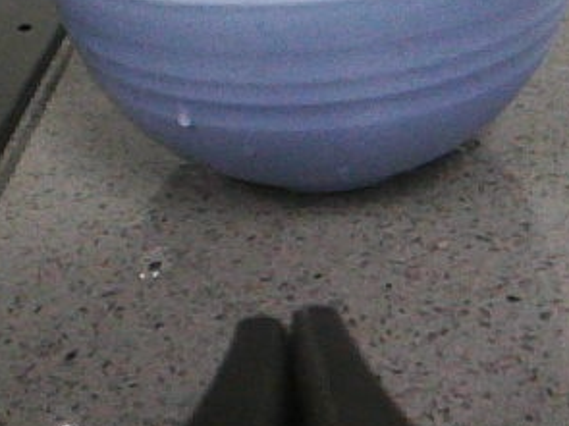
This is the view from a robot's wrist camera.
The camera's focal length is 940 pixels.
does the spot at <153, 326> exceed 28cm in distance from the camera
no
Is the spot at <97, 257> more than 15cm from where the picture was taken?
yes
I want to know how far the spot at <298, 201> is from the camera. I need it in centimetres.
26.1
